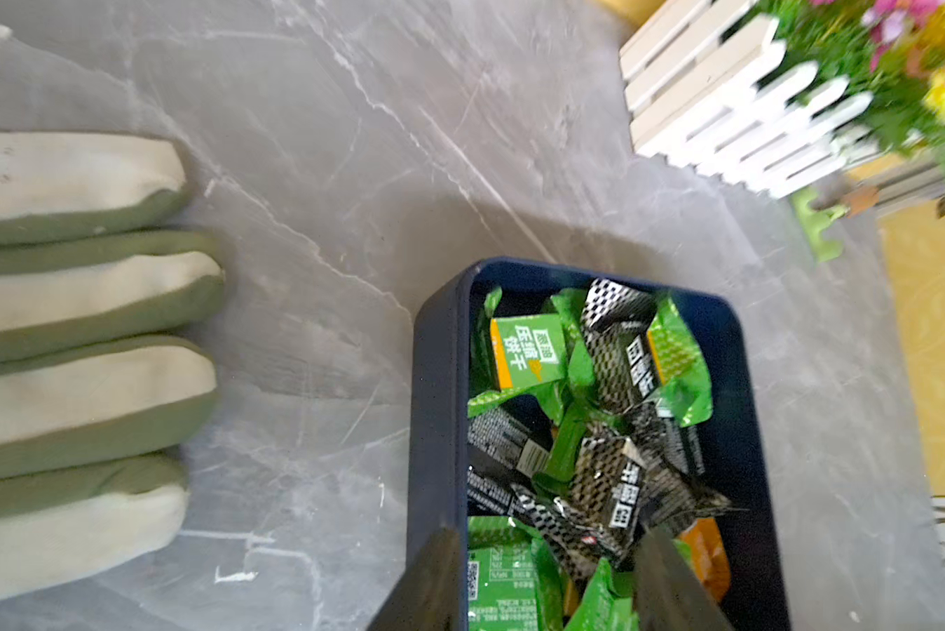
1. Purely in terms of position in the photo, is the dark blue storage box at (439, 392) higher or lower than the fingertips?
higher
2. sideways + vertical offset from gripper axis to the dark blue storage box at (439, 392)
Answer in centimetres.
4.2 left, then 3.6 down
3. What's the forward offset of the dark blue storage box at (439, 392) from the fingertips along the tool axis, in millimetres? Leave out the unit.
95
